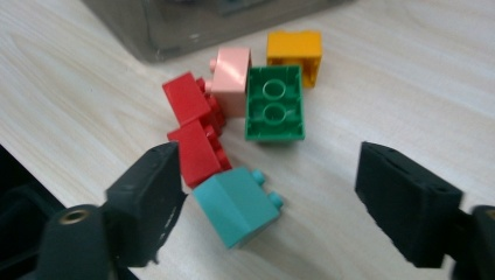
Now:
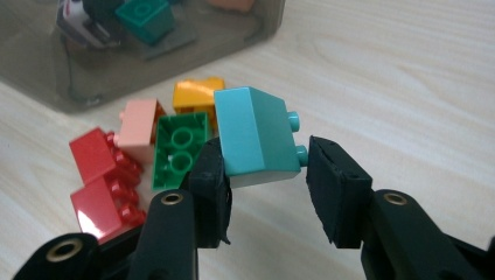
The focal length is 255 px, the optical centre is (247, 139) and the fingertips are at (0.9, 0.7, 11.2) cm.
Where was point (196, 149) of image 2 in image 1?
[289, 103]
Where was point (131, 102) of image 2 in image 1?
[223, 49]
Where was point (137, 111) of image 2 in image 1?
[230, 58]
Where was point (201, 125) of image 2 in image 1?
[294, 78]
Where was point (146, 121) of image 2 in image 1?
[240, 69]
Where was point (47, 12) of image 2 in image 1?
out of view
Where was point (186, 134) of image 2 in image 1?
[278, 86]
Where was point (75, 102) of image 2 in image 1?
[154, 51]
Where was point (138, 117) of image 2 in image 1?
[232, 64]
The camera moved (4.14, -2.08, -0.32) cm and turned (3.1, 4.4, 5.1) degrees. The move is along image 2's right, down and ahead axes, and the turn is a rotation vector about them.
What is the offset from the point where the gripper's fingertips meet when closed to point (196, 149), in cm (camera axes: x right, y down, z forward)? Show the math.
Match in image 1: (289, 103)
Lens distortion: small
Corrected for the turn = (289, 103) rotated by (-3.1, -4.4, -5.1) degrees = (266, 115)
Shift in x = 266 − 196 = 70 px
Pixels from centre = 266 − 247 = 19 px
Depth = (focal length × move right − pixels from centre × move ahead) / shift = (255 × 4.14 − 19 × (-0.32)) / 70 = (1055.7 − (-6.08)) / 70 = 1061.78 / 70 = 15.2 cm
Right of the camera = (x − centre x) × depth / focal length = (196 − 247) × 15.2 / 255 = -3.0 cm
Down from the camera = (y − centre y) × depth / focal length = (149 − 139) × 15.2 / 255 = 0.6 cm
Offset = (right, down, depth) − fingertips = (-3.0, 0.6, 15.2) − (0.9, 0.7, 11.2) = (-3.9, -0.1, 4.0) cm
Would closing now pinch that exact spot? no
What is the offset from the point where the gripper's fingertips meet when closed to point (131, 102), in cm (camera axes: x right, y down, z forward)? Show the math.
Match in image 1: (223, 49)
Lens distortion: small
Corrected for the turn = (223, 49) rotated by (-3.1, -4.4, -5.1) degrees = (196, 67)
Shift in x = 196 − 131 = 65 px
Pixels from centre = 196 − 247 = -51 px
Depth = (focal length × move right − pixels from centre × move ahead) / shift = (255 × 4.14 − (-51) × (-0.32)) / 65 = (1055.7 − 16.32) / 65 = 1039.38 / 65 = 16.0 cm
Right of the camera = (x − centre x) × depth / focal length = (131 − 247) × 16.0 / 255 = -7.3 cm
Down from the camera = (y − centre y) × depth / focal length = (102 − 139) × 16.0 / 255 = -2.3 cm
Offset = (right, down, depth) − fingertips = (-7.3, -2.3, 16.0) − (0.9, 0.7, 11.2) = (-8.2, -3.0, 4.8) cm
Would closing now pinch that exact spot? no
